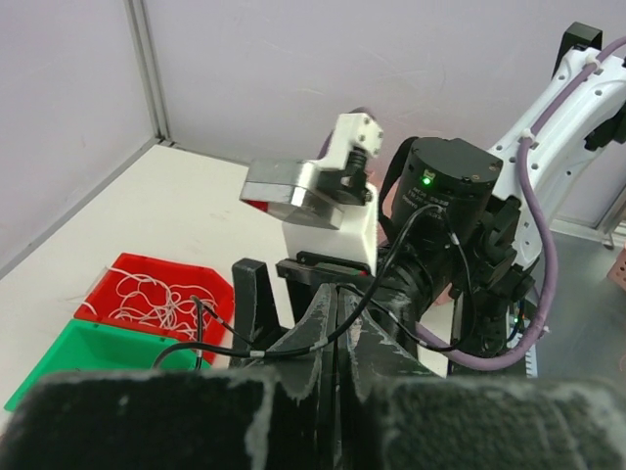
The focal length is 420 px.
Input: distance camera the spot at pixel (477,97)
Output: 76.7 cm.
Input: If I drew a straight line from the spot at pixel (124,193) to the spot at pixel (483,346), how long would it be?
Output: 71.8 cm.
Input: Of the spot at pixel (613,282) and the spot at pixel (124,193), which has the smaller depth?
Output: The spot at pixel (613,282).
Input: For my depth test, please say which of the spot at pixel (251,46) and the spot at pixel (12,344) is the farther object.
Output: The spot at pixel (251,46).
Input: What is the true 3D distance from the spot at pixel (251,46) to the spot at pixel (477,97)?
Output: 44.7 cm.
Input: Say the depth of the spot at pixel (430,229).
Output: 25.4 cm.
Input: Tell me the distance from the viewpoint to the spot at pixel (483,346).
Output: 62.8 cm.
